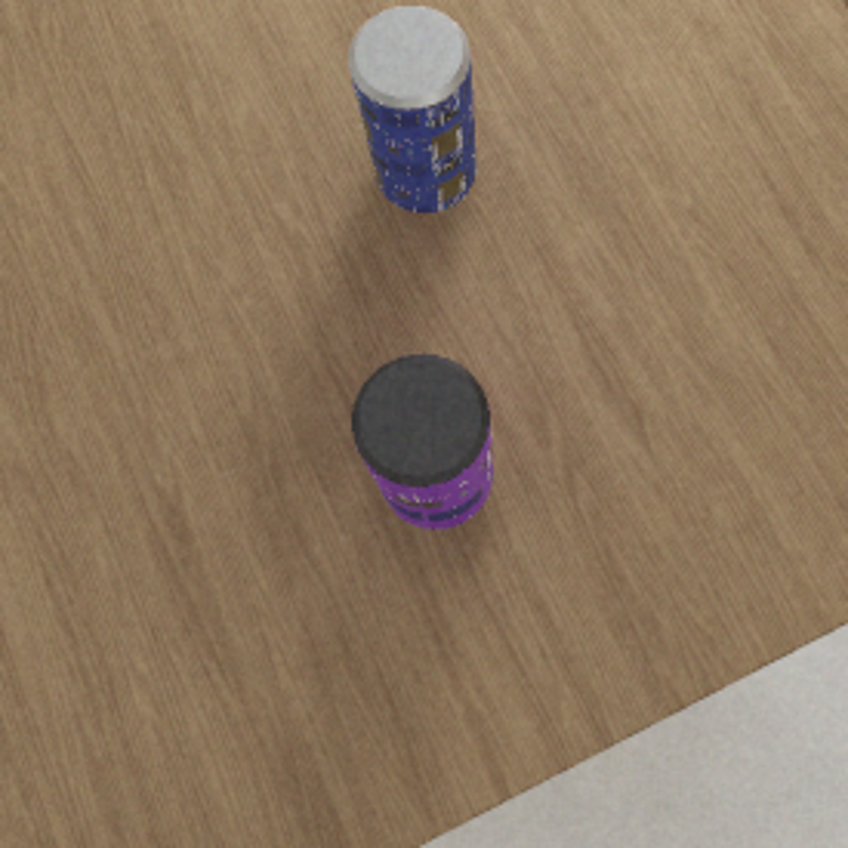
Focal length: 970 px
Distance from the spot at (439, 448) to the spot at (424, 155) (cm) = 19
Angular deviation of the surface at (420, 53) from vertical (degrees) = 90
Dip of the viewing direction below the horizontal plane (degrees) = 73
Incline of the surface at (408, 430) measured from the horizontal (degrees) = 0
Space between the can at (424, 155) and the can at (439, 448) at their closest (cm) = 14
